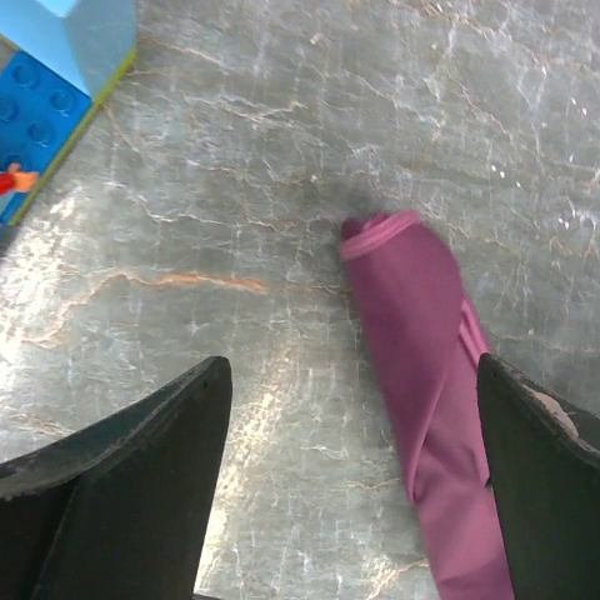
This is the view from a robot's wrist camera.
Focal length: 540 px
Along the approach direction, how far must the gripper still advance to reach the blue-and-yellow block seen at column 75, row 34 in centimetres?
Answer: 8.6
In which direction and by how much should the end effector translate sideways to align with the blue-and-yellow block seen at column 75, row 34 in centimetres? Use signs: + is right.
Answer: -8.4
